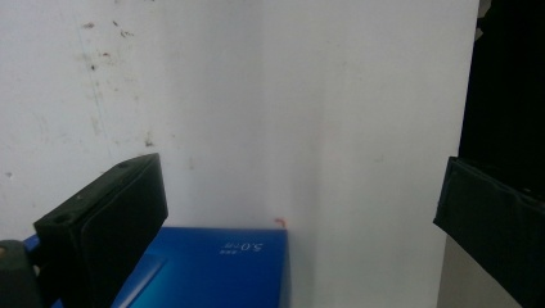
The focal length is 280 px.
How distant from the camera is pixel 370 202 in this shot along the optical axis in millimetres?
240

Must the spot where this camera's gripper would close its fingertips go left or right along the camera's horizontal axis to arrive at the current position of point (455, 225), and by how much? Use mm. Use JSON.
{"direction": "right", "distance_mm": 46}

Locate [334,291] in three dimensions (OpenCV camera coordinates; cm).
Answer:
(6.1, 13.5, 27.3)

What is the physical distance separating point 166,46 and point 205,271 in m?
0.175

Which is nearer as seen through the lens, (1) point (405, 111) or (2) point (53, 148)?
(1) point (405, 111)

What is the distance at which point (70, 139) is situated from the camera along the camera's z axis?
252 mm

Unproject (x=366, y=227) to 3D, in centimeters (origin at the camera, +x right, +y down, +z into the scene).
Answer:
(8.4, 6.5, 24.8)

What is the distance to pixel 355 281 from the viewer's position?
0.267m

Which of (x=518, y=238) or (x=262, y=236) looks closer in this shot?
(x=518, y=238)

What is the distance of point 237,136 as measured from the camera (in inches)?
9.21

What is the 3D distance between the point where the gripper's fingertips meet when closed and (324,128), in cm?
11.9

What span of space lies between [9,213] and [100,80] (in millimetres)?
186

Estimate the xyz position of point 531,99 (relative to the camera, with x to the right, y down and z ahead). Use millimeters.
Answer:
(285, -61, 306)

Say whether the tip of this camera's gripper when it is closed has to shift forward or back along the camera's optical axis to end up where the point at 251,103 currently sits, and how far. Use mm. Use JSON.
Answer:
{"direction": "forward", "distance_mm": 111}

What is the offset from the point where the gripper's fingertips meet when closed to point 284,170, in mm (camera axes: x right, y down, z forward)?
(1, 6, 125)

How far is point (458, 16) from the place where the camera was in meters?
0.191

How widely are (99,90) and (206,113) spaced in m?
0.094

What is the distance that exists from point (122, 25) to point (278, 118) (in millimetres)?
142

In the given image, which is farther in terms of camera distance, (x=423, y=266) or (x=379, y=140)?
(x=423, y=266)

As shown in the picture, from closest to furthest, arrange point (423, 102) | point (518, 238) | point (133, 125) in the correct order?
point (518, 238) → point (423, 102) → point (133, 125)

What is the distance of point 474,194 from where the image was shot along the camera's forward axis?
0.076 meters

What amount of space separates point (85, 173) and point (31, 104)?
74mm

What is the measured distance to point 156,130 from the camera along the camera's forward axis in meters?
0.240

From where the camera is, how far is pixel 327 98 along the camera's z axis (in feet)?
0.712

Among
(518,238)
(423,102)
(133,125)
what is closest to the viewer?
(518,238)

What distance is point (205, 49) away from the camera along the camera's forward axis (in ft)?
0.706

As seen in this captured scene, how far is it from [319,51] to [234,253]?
171mm
